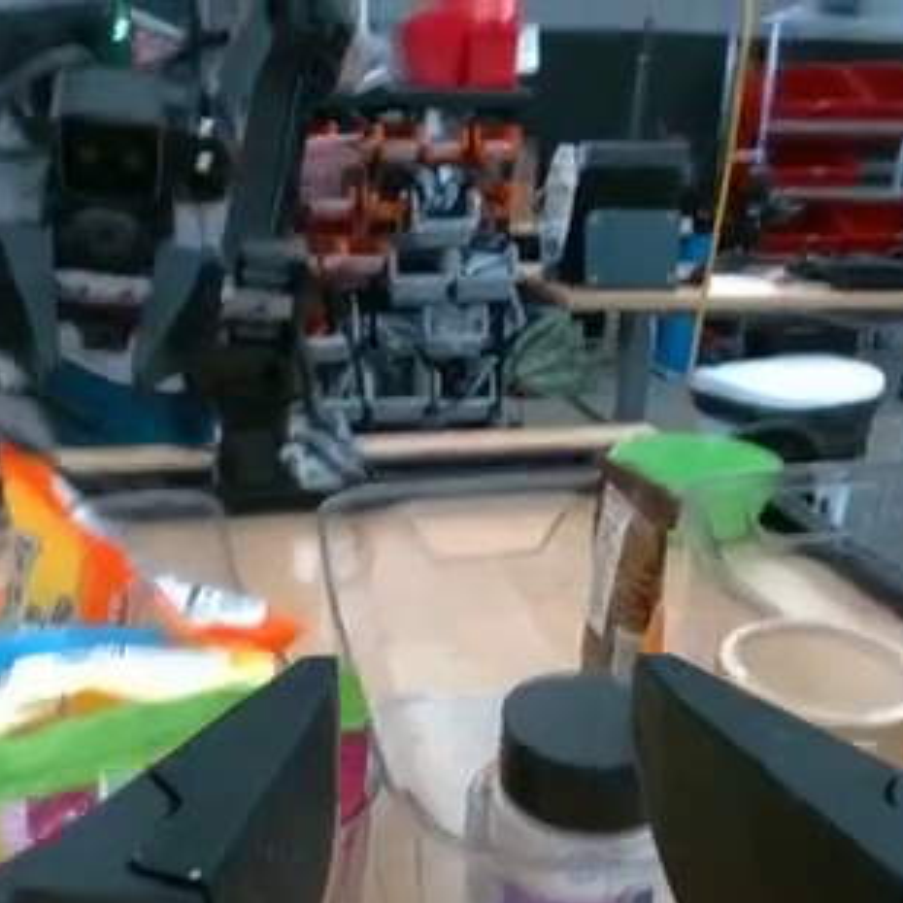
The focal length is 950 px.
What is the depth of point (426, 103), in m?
2.13
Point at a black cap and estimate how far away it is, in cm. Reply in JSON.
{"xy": [566, 744], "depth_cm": 23.9}
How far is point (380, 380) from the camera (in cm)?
239.3
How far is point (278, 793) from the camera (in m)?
0.07
